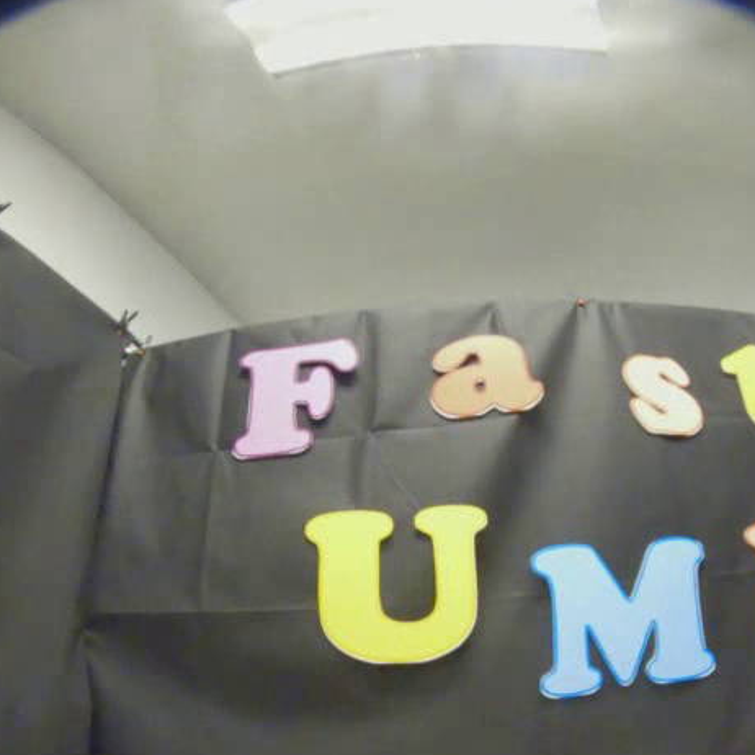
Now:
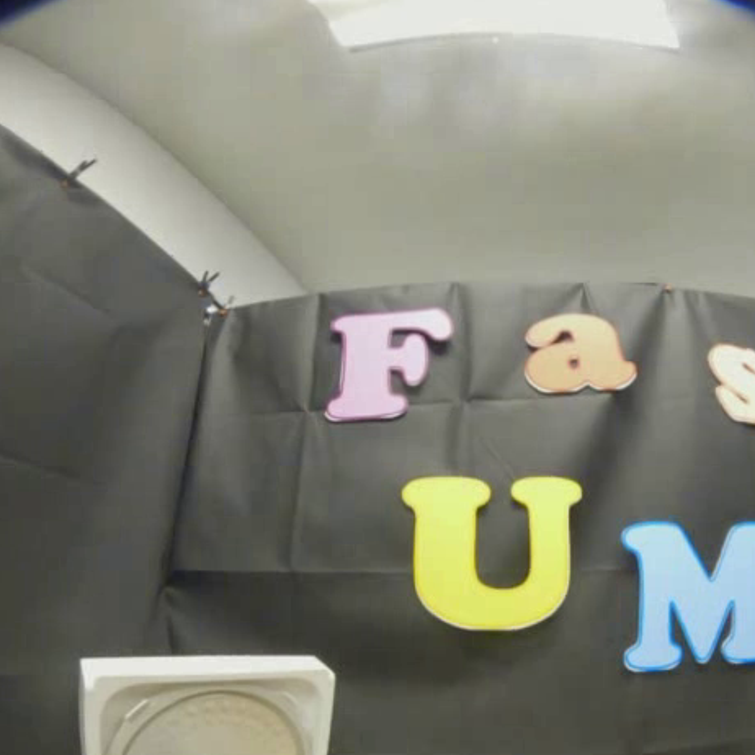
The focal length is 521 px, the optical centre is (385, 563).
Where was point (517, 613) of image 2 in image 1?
[424, 645]
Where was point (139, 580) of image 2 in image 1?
[57, 624]
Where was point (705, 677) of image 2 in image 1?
[629, 699]
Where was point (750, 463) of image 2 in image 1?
[670, 476]
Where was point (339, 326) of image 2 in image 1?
[247, 362]
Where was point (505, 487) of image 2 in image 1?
[409, 518]
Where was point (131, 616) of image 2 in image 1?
[50, 659]
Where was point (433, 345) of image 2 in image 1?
[339, 376]
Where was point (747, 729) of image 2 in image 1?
[679, 750]
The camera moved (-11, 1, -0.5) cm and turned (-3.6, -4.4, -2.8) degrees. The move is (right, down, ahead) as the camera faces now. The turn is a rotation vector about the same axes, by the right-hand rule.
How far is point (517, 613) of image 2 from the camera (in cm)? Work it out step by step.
Match in image 1: (424, 645)
Lens distortion: too large to triangulate
Depth by eye ≈ 95.3 cm
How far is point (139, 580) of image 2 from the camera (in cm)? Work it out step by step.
Match in image 1: (57, 624)
Lens distortion: too large to triangulate
Depth by eye ≈ 105.2 cm
